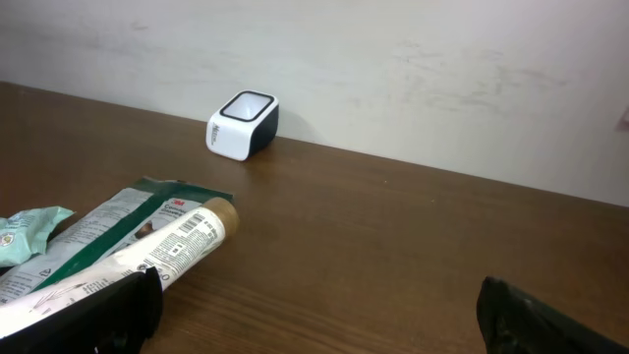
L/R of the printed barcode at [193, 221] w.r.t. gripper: Left
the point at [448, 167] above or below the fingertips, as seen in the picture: Above
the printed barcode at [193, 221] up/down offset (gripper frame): Down: 9.5 cm
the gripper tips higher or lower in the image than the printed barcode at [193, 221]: Lower
